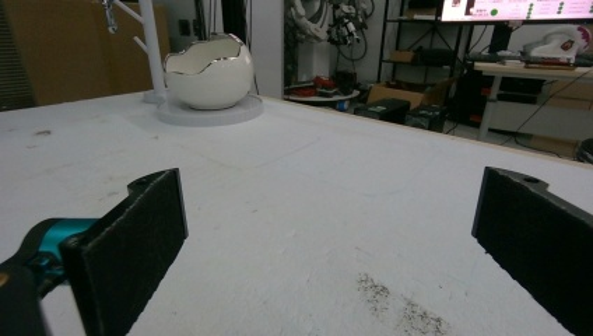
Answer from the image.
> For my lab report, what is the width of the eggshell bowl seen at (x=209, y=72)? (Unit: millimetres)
Looks like 120 millimetres.
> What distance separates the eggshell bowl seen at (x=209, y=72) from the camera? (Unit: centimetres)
40.8 centimetres.
